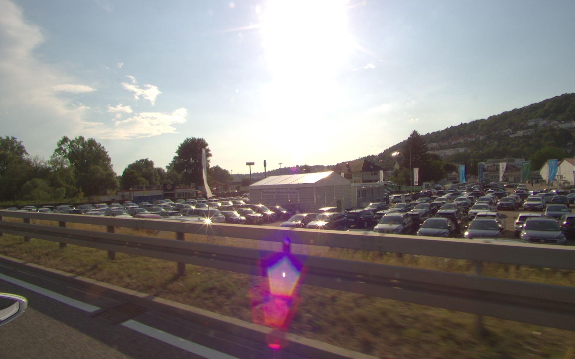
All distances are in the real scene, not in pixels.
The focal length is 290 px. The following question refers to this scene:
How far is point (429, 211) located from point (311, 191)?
44.9ft

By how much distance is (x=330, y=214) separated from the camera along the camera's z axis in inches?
924

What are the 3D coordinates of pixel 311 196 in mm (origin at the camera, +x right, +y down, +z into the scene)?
(3035, 1408, 37446)

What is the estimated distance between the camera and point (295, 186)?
39019mm

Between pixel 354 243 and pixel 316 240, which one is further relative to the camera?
pixel 316 240

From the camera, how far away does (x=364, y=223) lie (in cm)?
2544

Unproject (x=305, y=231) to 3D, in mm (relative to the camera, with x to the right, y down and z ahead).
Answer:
(1365, 3520, 23266)

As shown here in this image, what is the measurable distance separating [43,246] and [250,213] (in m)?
25.3

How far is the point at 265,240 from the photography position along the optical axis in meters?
22.0

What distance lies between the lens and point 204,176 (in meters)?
24.1

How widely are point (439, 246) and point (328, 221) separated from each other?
7.60 m

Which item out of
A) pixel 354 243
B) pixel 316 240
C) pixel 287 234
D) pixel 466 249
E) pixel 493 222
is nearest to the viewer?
pixel 466 249

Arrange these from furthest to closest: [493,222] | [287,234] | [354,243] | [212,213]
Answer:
1. [212,213]
2. [287,234]
3. [493,222]
4. [354,243]

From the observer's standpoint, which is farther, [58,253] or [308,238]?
[308,238]

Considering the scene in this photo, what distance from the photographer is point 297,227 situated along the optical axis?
2252 cm

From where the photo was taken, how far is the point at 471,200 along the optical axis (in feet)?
144

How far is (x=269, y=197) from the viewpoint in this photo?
41918 millimetres

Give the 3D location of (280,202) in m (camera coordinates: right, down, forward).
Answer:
(-0.97, 2.31, 40.61)

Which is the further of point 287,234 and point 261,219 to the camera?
point 261,219

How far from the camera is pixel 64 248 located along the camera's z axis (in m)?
6.69

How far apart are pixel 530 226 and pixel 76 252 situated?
21.7 meters

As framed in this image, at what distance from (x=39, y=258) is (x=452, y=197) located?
61.7 metres

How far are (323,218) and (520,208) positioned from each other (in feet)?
110
